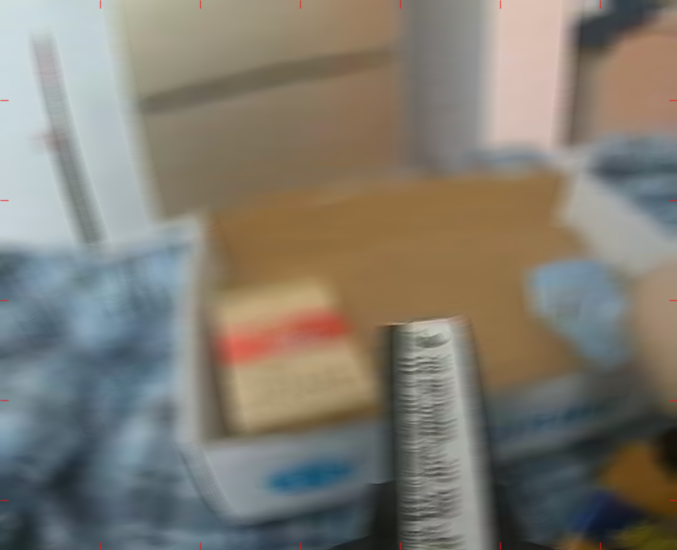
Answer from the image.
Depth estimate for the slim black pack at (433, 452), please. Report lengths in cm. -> The camera is separated from the slim black pack at (433, 452) by 10.2 centimeters.
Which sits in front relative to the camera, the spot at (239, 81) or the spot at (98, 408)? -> Between the spot at (239, 81) and the spot at (98, 408), the lens is nearest to the spot at (98, 408).
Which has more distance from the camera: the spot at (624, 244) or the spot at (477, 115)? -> Between the spot at (624, 244) and the spot at (477, 115), the one that lies farther from the camera is the spot at (477, 115).
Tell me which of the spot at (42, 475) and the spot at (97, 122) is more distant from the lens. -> Of the spot at (42, 475) and the spot at (97, 122), the more distant from the viewpoint is the spot at (97, 122).
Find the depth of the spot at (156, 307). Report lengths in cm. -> From where the picture was taken, the spot at (156, 307) is about 31.6 centimeters away.
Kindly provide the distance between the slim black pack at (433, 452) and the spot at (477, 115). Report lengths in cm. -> The real-world distance between the slim black pack at (433, 452) and the spot at (477, 115) is approximately 132.2 centimeters.
